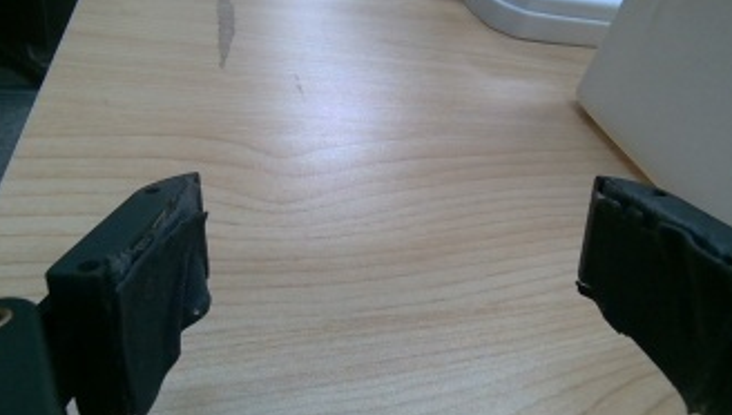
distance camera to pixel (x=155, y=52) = 21.5 centimetres
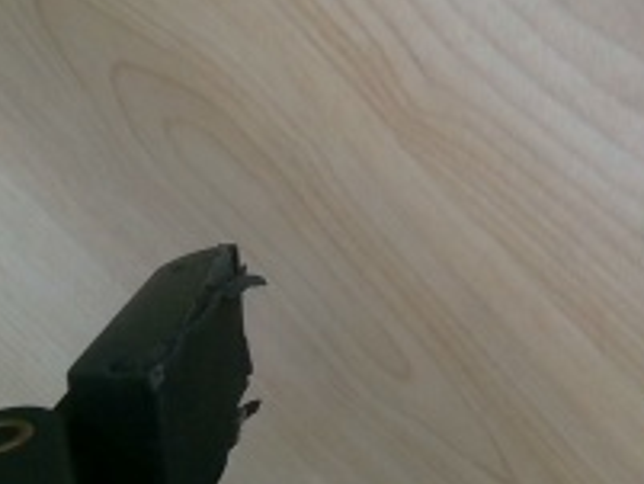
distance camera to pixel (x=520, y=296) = 20.2 centimetres
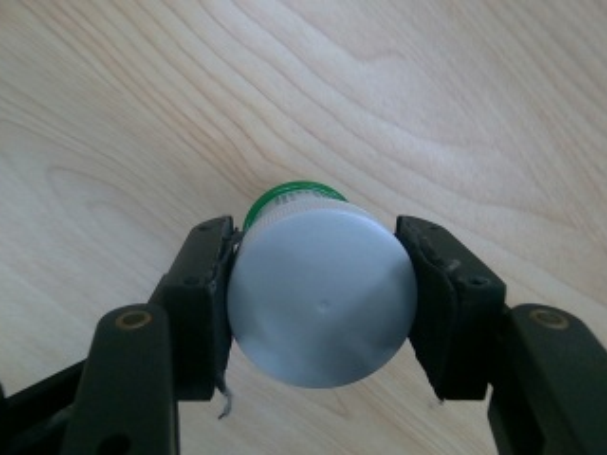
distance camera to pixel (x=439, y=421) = 20.2 centimetres
